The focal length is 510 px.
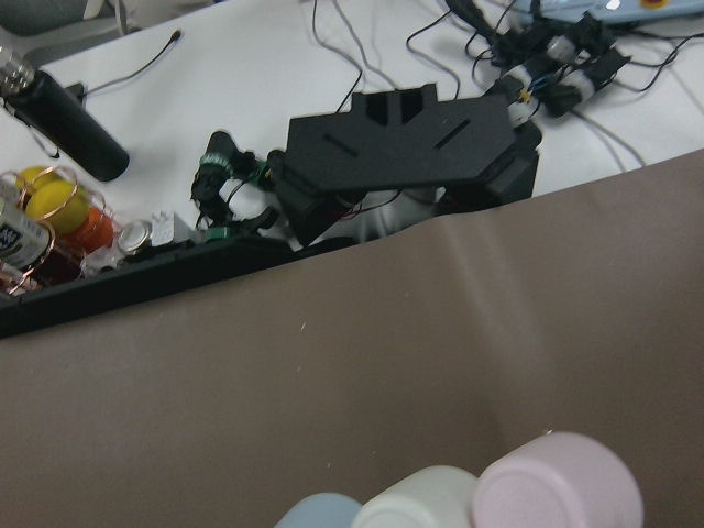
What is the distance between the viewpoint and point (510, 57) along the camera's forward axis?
646mm

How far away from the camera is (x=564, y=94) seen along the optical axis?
586 mm

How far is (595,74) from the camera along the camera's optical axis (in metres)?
0.587

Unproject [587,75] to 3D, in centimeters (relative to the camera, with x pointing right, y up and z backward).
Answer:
(27.1, 22.1, -58.8)

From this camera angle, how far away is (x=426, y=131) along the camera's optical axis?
44.1cm

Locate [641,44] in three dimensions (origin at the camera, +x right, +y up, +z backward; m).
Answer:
(0.358, 0.276, -0.631)

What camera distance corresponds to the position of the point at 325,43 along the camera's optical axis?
789 mm

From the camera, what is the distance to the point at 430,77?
70.8 cm

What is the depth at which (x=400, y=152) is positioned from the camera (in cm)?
43.8

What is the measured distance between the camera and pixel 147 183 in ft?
2.405

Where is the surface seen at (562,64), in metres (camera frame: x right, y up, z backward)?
(0.248, 0.240, -0.603)

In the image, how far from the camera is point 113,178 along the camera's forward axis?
0.747 metres
